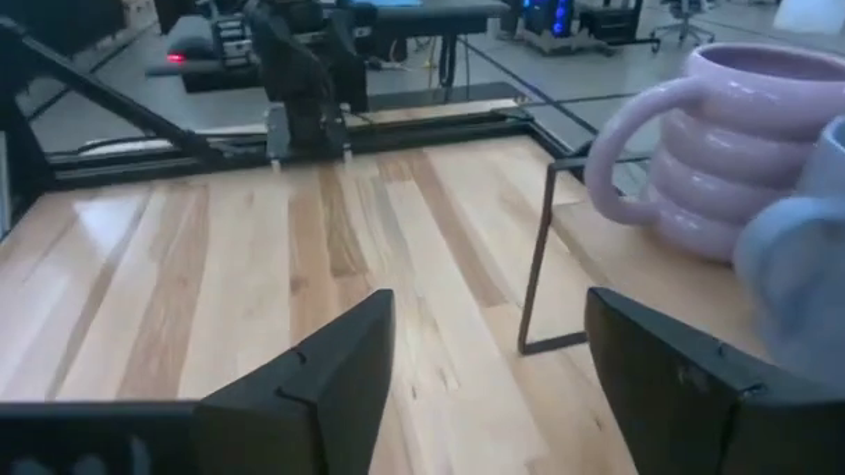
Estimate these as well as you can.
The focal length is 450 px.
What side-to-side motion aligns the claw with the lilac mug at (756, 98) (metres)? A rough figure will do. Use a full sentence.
To line the gripper up with the lilac mug at (756, 98), it needs to move 0.13 m right.
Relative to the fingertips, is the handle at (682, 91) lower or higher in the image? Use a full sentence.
In the image, the handle at (682, 91) appears higher than the fingertips.
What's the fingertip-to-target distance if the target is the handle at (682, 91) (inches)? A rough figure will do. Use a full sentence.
The gap from the gripper tips to the handle at (682, 91) is around 7 in.
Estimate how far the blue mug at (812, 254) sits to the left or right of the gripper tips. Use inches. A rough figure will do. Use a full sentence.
Taken left-right from the claw, the blue mug at (812, 254) is located 5 in right.
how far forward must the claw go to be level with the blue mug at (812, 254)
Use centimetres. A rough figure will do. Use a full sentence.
Only counting the approach direction, the blue mug at (812, 254) is forward of the fingertip plane by 7 cm.
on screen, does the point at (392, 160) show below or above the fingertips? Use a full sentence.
In the camera image, the point at (392, 160) is above the fingertips.
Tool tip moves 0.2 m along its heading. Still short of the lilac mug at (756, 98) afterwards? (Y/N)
N
